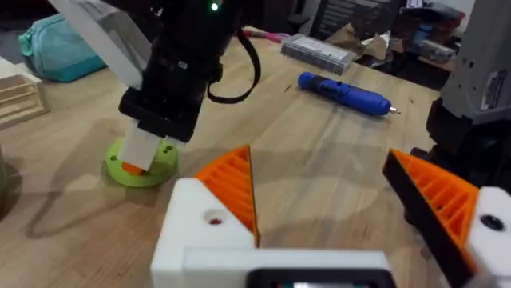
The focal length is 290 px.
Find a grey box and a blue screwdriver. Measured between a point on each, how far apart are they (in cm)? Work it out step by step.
Grey box: pixel (319, 51), depth ≈ 80.1 cm
Blue screwdriver: pixel (347, 92), depth ≈ 61.7 cm
Offset across the image ≈ 14.8 cm
Depth offset = 80.1 - 61.7 = 18.4 cm
Straight-line distance = √(offset across the image² + depth offset²) = √(14.8² + 18.4²) = 23.6 cm
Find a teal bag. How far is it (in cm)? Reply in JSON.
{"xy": [60, 48], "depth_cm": 49.1}
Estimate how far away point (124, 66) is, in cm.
24.6
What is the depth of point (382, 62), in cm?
154.4
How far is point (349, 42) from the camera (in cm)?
156.5
